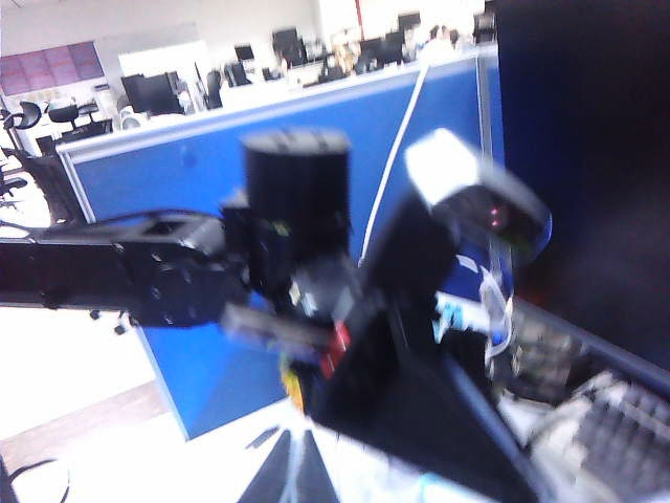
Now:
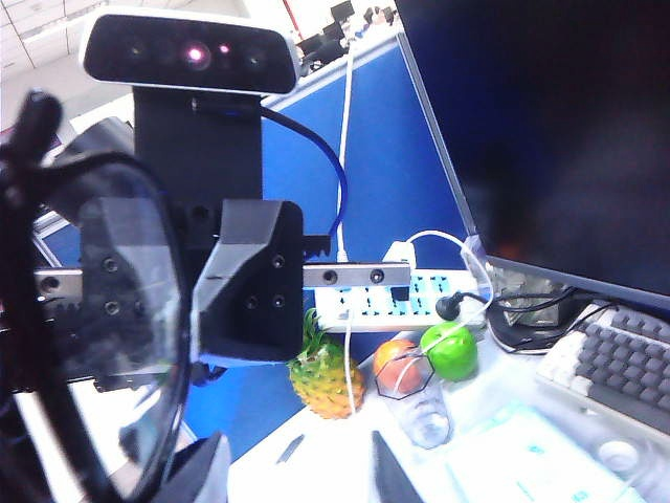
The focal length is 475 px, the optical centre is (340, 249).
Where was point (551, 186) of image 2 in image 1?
[607, 245]
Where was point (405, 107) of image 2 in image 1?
[466, 128]
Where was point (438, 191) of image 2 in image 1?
hidden
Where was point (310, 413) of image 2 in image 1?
[291, 405]
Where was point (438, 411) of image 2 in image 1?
hidden
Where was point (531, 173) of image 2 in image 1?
[589, 227]
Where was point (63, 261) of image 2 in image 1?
[90, 192]
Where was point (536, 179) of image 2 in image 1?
[593, 235]
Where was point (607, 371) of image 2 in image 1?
[607, 448]
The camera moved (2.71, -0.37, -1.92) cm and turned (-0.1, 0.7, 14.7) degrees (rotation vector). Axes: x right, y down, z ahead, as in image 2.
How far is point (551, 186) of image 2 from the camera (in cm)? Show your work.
Same point in image 1: (607, 245)
Lens distortion: small
With the camera's turn undone = (607, 245) rotated by (0.1, -0.7, -14.7) degrees = (590, 178)
Disparity in x = 590 - 551 = 39 px
Pixels from centre = 590 - 340 = 250 px
Depth = (focal length * move right - pixels from centre * move ahead) / disparity = (475 * 2.71 - 250 * (-1.92)) / 39 = (1287.25 - (-480)) / 39 = 1767.25 / 39 = 45.3 cm
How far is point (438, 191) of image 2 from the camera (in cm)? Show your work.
Same point in image 1: hidden, so can't triangulate
Depth: about 82.7 cm
